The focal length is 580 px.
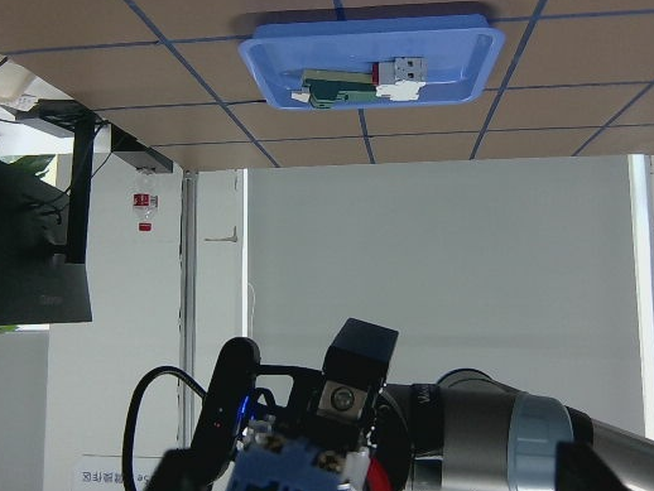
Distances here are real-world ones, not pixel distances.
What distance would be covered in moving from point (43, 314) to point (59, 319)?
0.233ft

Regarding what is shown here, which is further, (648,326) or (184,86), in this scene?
(648,326)

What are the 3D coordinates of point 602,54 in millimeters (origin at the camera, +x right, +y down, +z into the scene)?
(393, -272, 824)

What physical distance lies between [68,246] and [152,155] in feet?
0.943

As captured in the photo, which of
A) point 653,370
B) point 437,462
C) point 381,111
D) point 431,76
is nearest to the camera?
point 437,462

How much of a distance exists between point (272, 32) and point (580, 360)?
1.927 m

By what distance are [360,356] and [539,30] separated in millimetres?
659

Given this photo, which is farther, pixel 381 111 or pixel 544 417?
pixel 381 111

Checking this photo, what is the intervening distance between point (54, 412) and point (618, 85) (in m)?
2.417

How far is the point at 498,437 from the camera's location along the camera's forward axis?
414mm

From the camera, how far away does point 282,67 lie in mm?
856

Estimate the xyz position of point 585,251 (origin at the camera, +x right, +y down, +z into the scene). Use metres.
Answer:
(0.986, 0.024, 2.218)

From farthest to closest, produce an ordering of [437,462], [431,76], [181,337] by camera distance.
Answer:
[181,337] > [431,76] > [437,462]

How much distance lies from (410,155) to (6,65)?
2.733ft

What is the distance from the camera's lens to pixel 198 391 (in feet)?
1.251

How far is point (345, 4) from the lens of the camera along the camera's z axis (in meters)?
0.681

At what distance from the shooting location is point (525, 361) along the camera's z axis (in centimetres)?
222.7

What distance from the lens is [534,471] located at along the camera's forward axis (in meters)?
0.409

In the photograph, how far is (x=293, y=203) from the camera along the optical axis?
2.427 m

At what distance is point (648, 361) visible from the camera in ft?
7.004

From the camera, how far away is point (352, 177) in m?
2.388

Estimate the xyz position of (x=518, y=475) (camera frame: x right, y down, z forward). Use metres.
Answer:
(0.135, 0.162, 0.411)

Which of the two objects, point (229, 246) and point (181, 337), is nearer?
point (181, 337)
